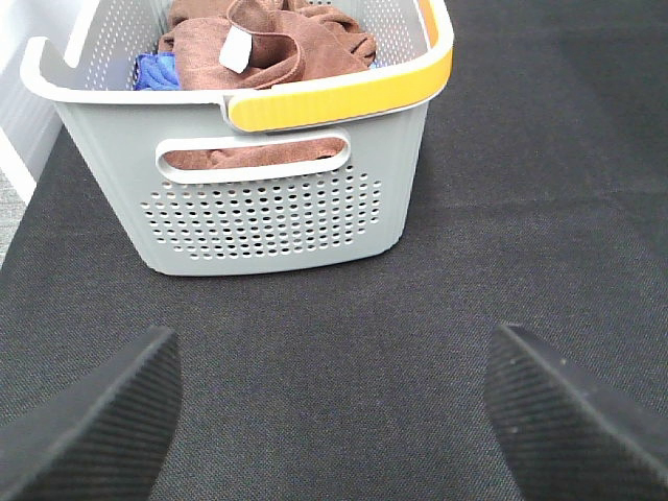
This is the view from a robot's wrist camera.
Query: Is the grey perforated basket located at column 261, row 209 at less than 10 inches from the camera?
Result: Nope
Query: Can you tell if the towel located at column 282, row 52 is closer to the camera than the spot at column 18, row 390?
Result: Nope
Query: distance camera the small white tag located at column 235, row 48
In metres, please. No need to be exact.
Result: 0.45 metres
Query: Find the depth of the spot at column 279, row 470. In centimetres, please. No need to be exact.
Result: 33 centimetres
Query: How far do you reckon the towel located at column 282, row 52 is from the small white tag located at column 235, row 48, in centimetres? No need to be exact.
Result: 4 centimetres
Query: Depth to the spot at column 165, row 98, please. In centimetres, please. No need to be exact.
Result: 29 centimetres
